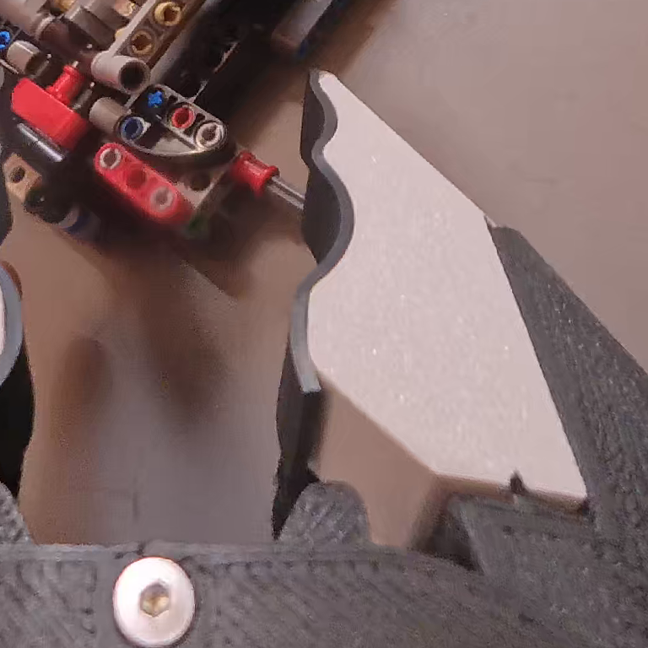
In this image, the depth of the point at (78, 280) is roughly 162 millimetres.
In this image, the depth of the point at (480, 378) is roughly 82 millimetres.
In this image, the depth of the point at (503, 221) is roughly 148 millimetres.
In this image, the depth of the point at (327, 171) is roughly 103 millimetres.
